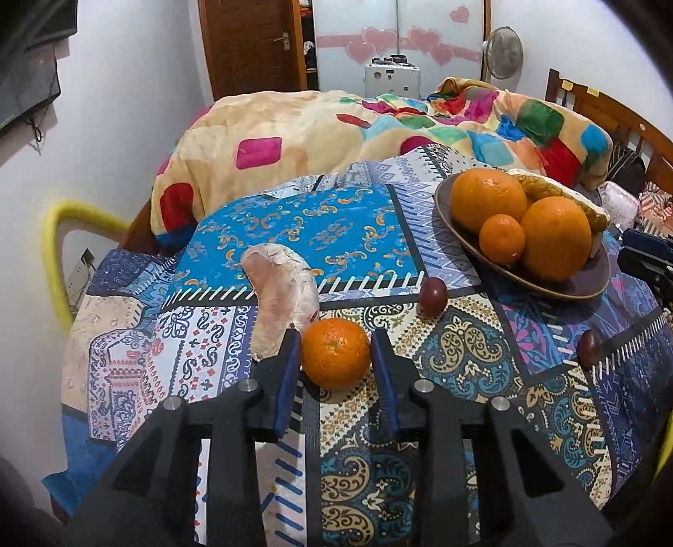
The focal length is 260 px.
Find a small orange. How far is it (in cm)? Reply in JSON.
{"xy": [335, 352], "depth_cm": 11.4}
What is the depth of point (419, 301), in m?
0.15
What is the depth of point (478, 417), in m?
0.06
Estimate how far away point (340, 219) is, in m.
0.23
